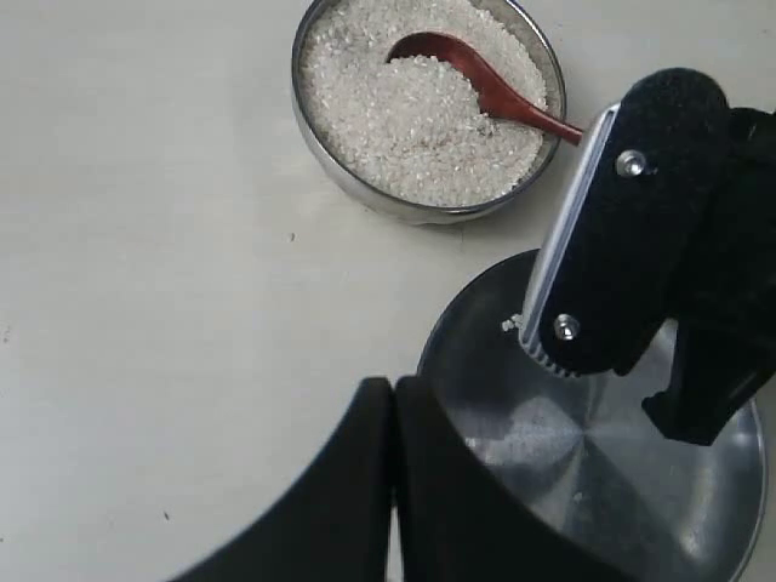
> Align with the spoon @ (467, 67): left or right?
right
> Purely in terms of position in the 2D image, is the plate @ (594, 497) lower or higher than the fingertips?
Lower
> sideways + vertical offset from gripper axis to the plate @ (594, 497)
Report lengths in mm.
107 right; 153 down
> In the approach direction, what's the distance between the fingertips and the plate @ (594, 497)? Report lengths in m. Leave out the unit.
0.151
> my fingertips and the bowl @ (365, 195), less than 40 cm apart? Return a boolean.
True
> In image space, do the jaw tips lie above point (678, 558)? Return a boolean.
True
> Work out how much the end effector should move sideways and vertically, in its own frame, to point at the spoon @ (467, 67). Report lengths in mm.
40 right; 59 up
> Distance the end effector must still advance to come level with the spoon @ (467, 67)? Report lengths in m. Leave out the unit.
0.220
